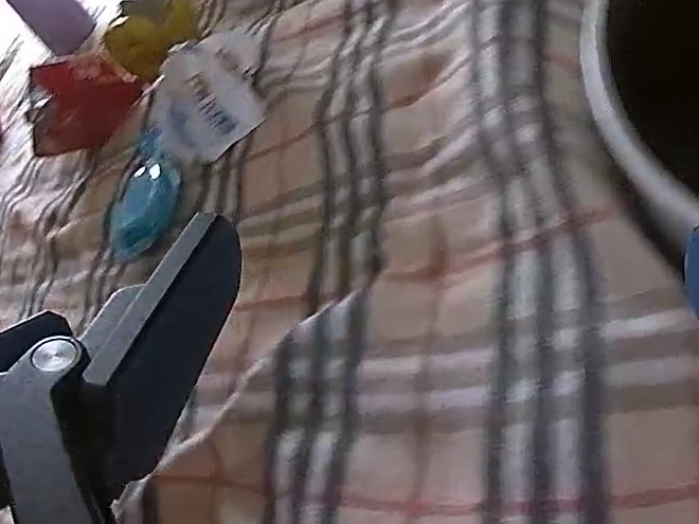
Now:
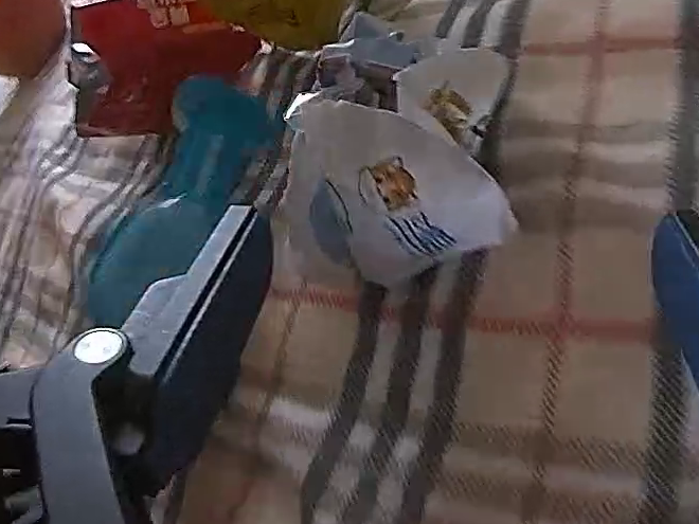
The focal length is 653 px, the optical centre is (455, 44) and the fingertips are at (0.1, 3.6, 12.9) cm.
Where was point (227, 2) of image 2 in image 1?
[121, 52]
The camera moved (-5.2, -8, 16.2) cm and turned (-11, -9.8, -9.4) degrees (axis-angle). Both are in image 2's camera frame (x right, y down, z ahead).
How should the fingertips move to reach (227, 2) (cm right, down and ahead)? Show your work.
Match in image 1: (121, 52)
Lens distortion: significant, but it mostly cancels in the depth
With the camera's turn undone = (121, 52) rotated by (11, 9.8, 9.4) degrees = (259, -114)
Parallax in y = -114 - 2 = -116 px
Pixels from centre = -114 - 44 = -158 px
Depth = (focal length * move down - pixels from centre * move ahead) / parallax = (653 * (-8) - (-158) * 16.2) / (-116) = (-5224 - (-2559.6)) / (-116) = -2664.4 / (-116) = 23.0 cm
Right of the camera: about -8.4 cm
Down from the camera: about -1.5 cm
From the fingertips = (right, down, depth) - fingertips = (-8.4, -1.5, 23.0) - (0.1, 3.6, 12.9) = (-8.5, -5.1, 10.1) cm
Between the fingers? no
